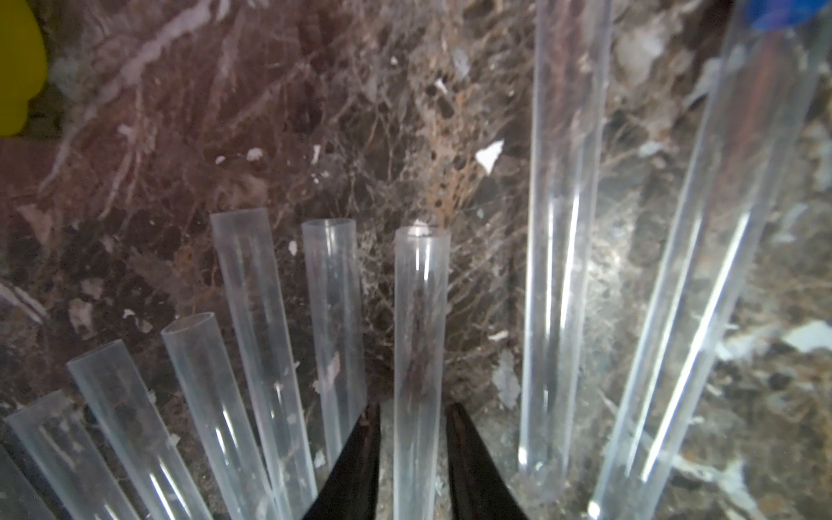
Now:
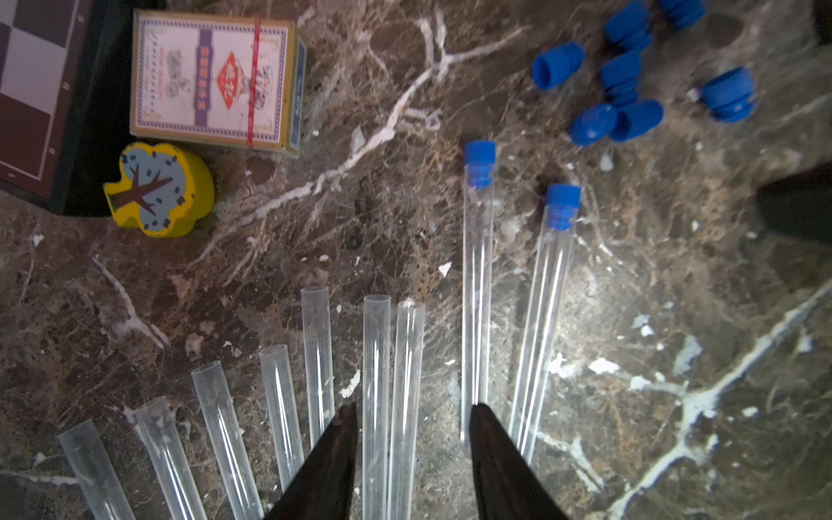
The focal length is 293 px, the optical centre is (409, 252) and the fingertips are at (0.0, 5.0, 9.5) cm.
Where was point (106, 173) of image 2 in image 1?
out of view
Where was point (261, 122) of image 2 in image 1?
out of view
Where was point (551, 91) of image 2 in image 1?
out of view
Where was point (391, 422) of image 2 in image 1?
[393, 430]
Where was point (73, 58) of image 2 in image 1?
out of view
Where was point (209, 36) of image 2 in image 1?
out of view
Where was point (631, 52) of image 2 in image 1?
out of view
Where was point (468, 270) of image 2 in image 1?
[541, 155]
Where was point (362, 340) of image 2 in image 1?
[339, 302]
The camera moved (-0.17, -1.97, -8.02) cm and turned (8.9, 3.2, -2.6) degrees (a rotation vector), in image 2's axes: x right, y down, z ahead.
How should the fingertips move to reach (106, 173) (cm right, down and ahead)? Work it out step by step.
Same point in image 1: out of view, so can't triangulate
Depth: about 16.7 cm
Right of the camera: about -17.4 cm
Down from the camera: about -4.2 cm
Offset = (right, down, depth) - fingertips = (-17.4, -4.2, 16.7) - (0.0, 5.0, 9.5) = (-17.4, -9.2, 7.2) cm
Is that point where the fingertips would close? no
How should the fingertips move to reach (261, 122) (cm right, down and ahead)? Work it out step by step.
Same point in image 1: out of view, so can't triangulate
Depth: about 15.0 cm
Right of the camera: about -7.6 cm
Down from the camera: about -6.2 cm
Offset = (right, down, depth) - fingertips = (-7.6, -6.2, 15.0) - (0.0, 5.0, 9.5) = (-7.6, -11.2, 5.5) cm
Is that point where the fingertips would close? no
